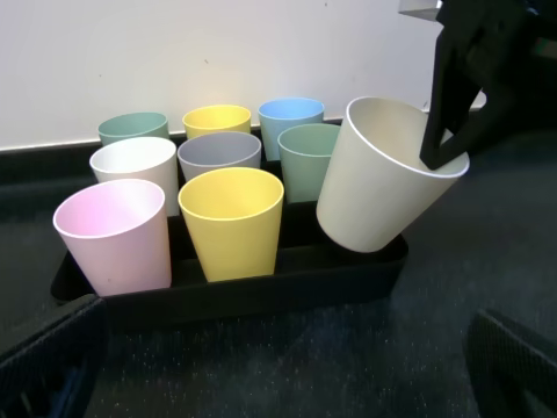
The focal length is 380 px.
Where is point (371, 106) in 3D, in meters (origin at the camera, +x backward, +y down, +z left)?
(-0.254, -0.069, -0.062)

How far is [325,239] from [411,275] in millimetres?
81

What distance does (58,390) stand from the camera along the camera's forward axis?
3.22 inches

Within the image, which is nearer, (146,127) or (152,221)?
(152,221)

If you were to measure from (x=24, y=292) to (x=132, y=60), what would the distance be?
0.27 meters

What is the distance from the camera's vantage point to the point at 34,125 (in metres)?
0.44

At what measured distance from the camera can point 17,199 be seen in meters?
0.44

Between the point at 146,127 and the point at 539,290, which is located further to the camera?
the point at 146,127

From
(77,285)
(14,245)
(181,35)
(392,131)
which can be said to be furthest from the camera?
(181,35)

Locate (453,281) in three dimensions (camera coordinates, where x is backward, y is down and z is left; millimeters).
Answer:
(-311, 59, -143)

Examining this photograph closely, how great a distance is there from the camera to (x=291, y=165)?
33.9cm

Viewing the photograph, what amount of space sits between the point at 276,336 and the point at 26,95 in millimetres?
400

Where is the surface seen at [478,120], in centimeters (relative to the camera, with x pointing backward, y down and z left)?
(-19.4, -4.5, -10.2)

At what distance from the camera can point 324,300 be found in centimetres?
28.5

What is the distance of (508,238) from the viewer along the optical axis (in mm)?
355

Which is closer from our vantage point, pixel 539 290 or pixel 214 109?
pixel 539 290

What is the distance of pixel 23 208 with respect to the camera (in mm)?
424

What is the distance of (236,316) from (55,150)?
0.33 m

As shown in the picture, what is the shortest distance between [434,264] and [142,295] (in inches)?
9.46

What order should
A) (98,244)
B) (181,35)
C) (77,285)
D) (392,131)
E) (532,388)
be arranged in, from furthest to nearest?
(181,35)
(77,285)
(392,131)
(98,244)
(532,388)

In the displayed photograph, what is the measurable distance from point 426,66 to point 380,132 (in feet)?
0.90

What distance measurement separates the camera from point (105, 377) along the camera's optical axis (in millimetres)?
245

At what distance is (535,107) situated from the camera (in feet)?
0.57
